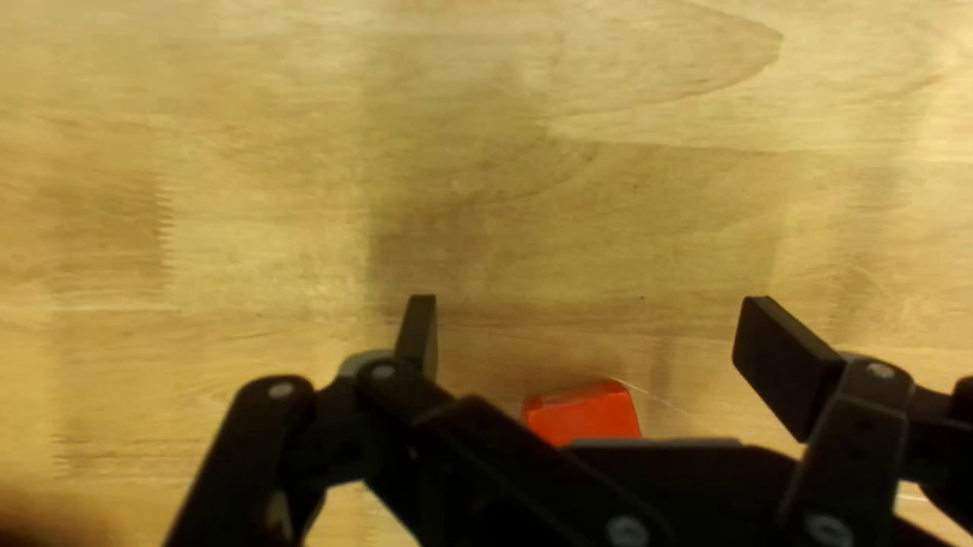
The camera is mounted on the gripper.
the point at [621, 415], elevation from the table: 2.0 cm
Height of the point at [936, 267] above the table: 0.0 cm
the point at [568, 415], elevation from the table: 1.9 cm
